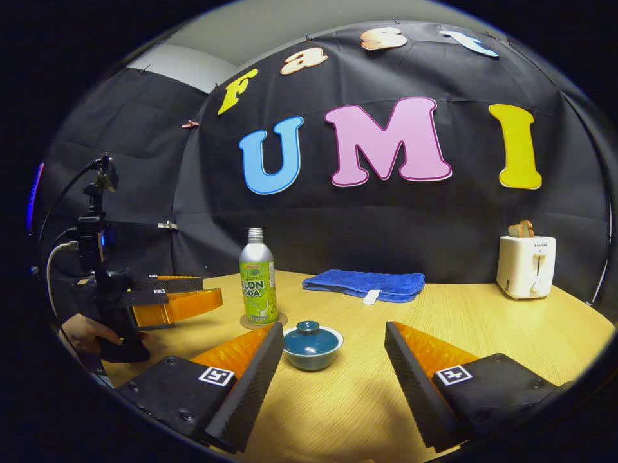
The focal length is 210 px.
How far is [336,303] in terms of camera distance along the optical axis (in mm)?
491

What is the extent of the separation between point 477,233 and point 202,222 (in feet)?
4.07

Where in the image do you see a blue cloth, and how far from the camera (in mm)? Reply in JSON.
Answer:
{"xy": [365, 284], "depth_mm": 573}

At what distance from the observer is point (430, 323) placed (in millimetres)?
301

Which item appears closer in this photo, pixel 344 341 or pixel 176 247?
pixel 344 341

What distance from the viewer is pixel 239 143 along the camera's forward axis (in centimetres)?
92.9

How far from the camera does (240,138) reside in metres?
0.92

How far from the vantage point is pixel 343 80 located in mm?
580

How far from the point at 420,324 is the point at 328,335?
0.21m

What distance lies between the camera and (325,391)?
6.46 inches

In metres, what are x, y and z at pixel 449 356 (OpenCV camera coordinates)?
(0.072, 0.076, 0.071)

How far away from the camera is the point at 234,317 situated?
394 mm

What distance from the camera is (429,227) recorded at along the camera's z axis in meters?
0.53

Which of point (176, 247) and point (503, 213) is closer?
point (503, 213)

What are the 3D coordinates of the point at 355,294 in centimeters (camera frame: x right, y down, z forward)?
(12.6, 19.9, 53.4)

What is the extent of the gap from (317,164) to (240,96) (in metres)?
0.79

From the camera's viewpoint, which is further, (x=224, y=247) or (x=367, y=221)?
(x=224, y=247)

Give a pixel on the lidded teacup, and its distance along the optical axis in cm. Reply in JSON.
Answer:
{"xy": [311, 346], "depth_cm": 19.9}

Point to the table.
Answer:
[499, 327]

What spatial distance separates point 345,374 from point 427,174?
1.890 ft
